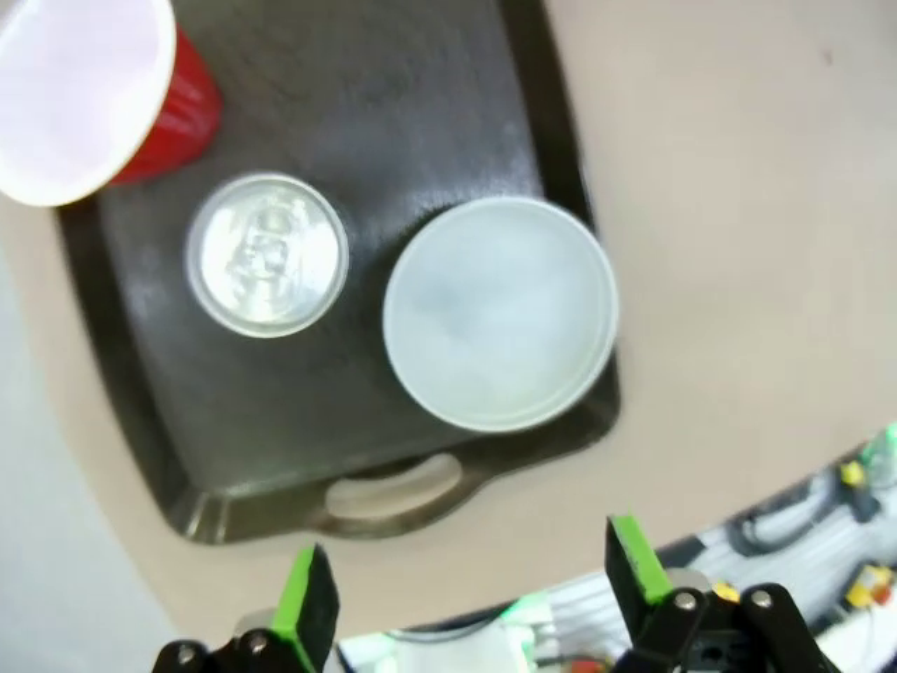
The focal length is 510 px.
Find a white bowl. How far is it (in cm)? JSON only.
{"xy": [502, 304], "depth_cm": 28.1}
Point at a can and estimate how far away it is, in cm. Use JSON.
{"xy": [266, 241], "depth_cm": 25.8}
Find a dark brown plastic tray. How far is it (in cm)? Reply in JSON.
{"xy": [412, 108], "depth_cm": 24.8}
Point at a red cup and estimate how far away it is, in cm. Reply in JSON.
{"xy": [185, 126], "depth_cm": 18.6}
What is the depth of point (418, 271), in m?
0.270
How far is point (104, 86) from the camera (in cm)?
12.7
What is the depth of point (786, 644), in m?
0.066
